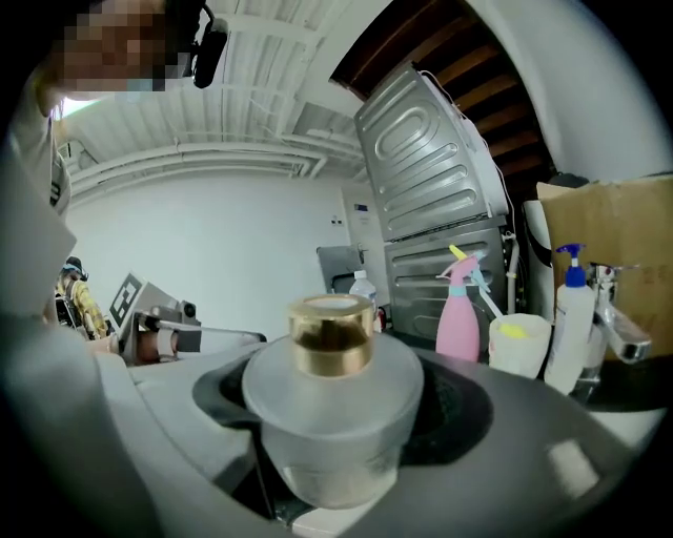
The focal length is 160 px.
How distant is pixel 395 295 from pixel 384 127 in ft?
2.81

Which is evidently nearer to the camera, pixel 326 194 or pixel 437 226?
pixel 437 226

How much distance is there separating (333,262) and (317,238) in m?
0.44

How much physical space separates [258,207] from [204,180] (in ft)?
2.64

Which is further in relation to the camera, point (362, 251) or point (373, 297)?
point (362, 251)

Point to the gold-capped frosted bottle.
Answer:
[332,406]

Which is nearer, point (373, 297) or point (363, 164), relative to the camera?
point (373, 297)

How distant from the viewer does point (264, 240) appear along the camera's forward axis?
183.4 centimetres

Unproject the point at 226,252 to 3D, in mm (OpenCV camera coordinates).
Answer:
(-1269, -181, 1598)

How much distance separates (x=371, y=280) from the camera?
2.62 m

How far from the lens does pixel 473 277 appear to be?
0.23 m

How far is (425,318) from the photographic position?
628 mm

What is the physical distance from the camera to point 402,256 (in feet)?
2.31

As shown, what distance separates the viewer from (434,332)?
58.8cm

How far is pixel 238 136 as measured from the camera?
4.606 feet

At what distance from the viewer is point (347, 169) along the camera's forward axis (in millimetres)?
2598

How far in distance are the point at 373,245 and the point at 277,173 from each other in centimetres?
192.5

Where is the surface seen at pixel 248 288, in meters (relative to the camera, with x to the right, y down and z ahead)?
(-1.027, 0.230, 1.688)
